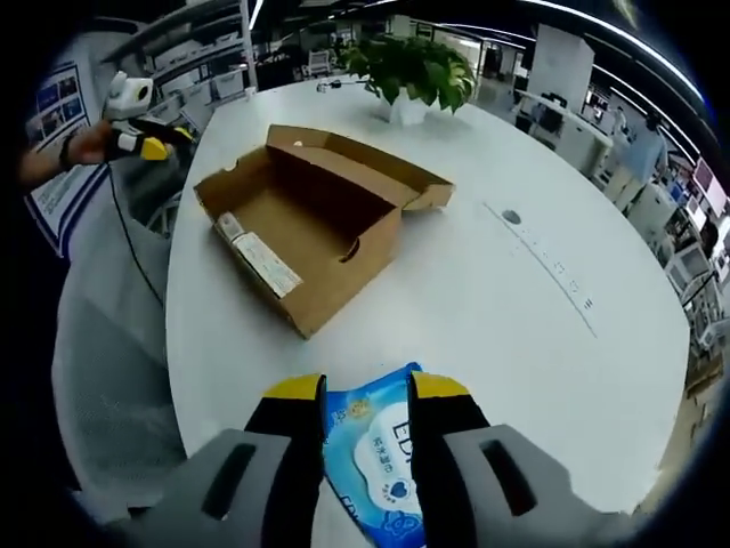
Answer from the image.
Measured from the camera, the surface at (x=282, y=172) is 37.2 cm away.
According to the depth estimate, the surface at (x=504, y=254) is 32.5 cm from the camera.
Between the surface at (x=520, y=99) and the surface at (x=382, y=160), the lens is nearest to the surface at (x=382, y=160).
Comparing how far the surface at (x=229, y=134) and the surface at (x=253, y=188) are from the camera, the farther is the surface at (x=229, y=134).
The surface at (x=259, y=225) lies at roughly 35.4 cm from the camera.
